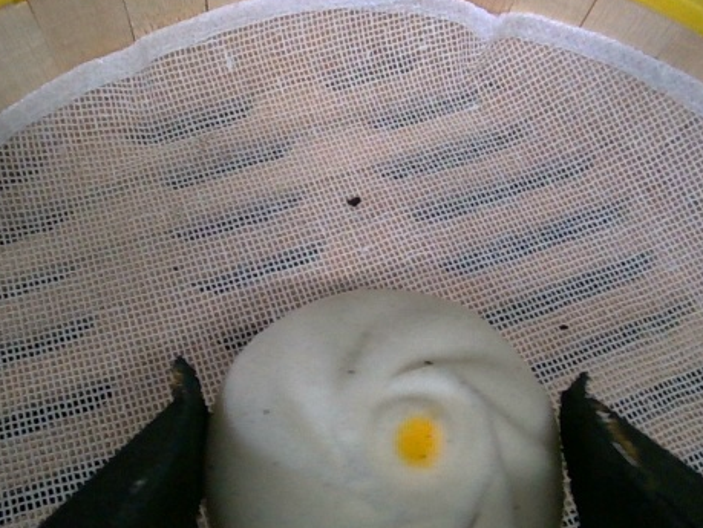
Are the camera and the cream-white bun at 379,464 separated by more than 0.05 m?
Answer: yep
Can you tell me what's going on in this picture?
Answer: A pale, swirled bun with a yellow dot on top sits between two dark gripper fingers on a round mesh cloth with a few dark specks on it.
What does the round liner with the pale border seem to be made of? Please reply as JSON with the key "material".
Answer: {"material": "woven mesh cloth"}
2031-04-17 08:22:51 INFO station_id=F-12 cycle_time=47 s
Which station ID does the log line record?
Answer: The log line records station ID F-12.
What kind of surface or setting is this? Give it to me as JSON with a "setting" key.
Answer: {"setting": "a round mesh liner over a slatted base, with pale wood visible at the top edge"}
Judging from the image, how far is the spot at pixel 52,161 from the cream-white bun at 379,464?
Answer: 0.10 m
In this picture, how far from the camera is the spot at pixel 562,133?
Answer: 0.15 m
